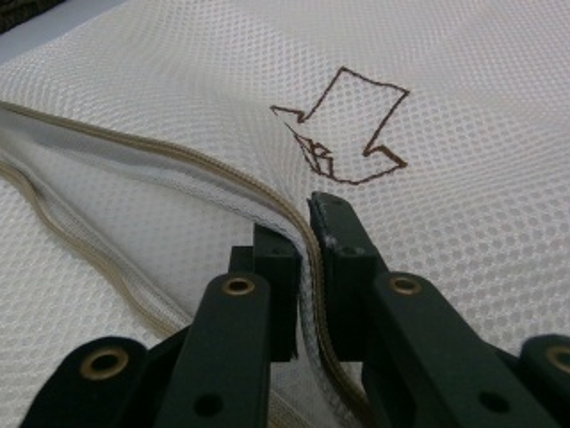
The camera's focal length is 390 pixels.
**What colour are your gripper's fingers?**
Very dark, nearly black

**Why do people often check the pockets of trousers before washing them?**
To take out things like tissues, coins or keys that could make a mess or get damaged.

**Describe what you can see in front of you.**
A white mesh fabric item, possibly a bag, lies spread out with its tan-edged zipper open. My two dark gripper fingers are around one edge of the zipper. A brown arrow outline is on the mesh just beyond my fingertips.

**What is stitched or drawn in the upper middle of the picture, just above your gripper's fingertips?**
An outline of an arrow

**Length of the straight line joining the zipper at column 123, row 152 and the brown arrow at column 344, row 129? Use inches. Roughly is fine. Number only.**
3

